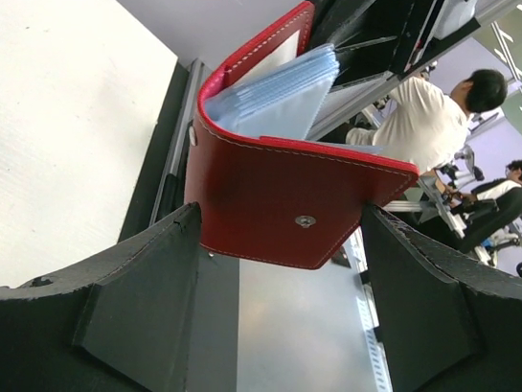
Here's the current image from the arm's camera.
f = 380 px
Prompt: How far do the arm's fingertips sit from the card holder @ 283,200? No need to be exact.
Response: It's 0.01 meters.

